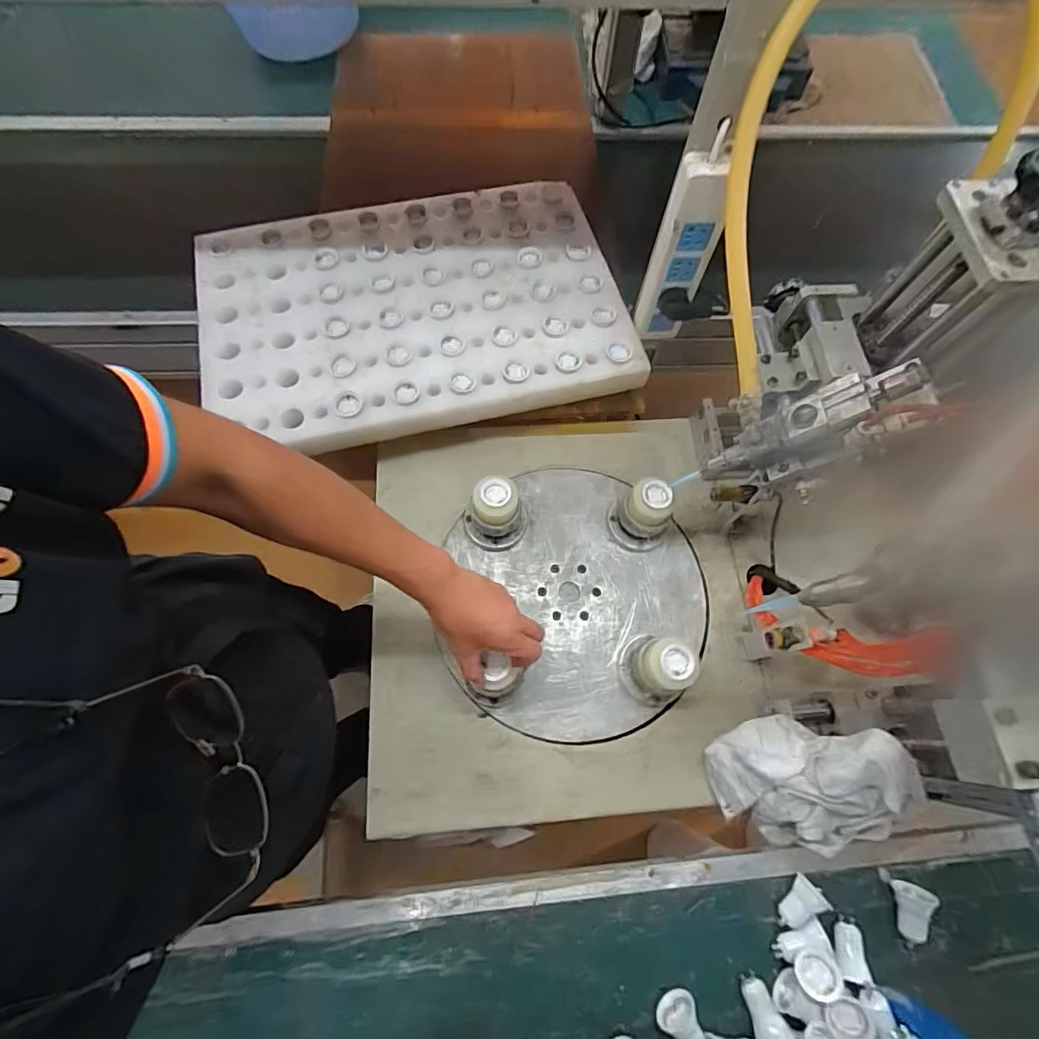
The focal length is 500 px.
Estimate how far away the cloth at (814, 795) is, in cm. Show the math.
Edge pixels: (704, 767), (925, 799)
Real span ≈ 22.0 cm
Span in pixels = √((925 - 704)² + (799 - 767)²) = 223 px
Depth = focal length · real span / span in pixels = 500 · 22.0 / 223 = 49.3 cm
